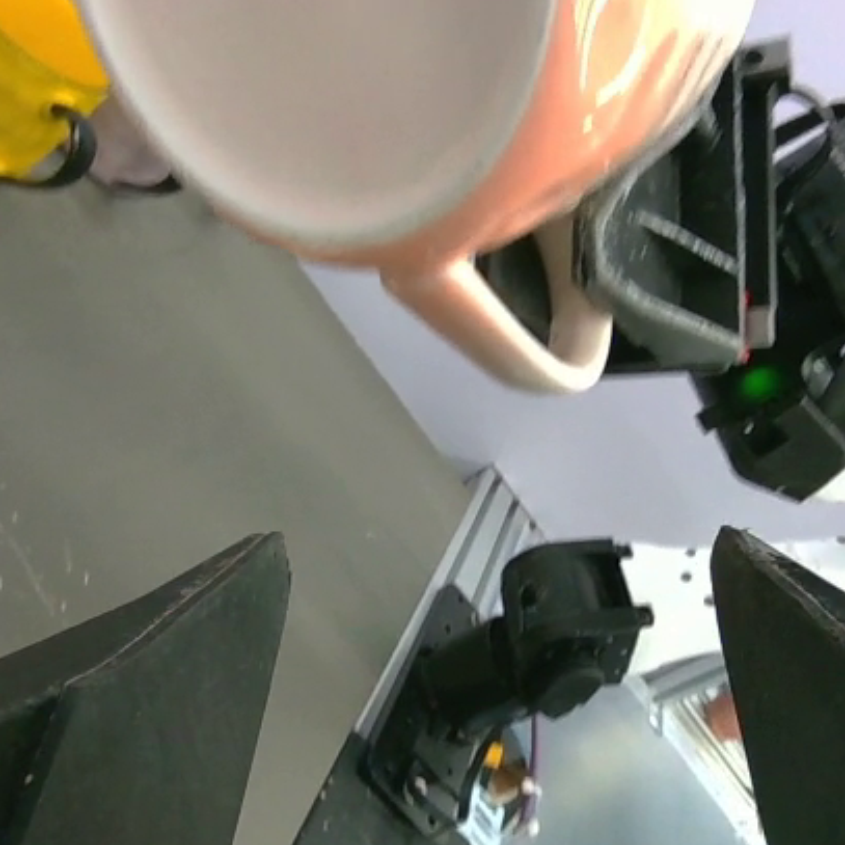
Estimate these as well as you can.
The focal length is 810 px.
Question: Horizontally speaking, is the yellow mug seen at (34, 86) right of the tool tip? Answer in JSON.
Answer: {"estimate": false}

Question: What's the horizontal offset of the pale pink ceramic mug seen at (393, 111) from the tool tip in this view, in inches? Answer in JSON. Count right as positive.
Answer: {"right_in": -0.5}

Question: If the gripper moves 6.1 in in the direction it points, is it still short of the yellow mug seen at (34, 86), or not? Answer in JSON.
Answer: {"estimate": true}

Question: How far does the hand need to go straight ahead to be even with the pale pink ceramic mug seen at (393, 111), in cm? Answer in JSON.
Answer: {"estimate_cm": 1.5}

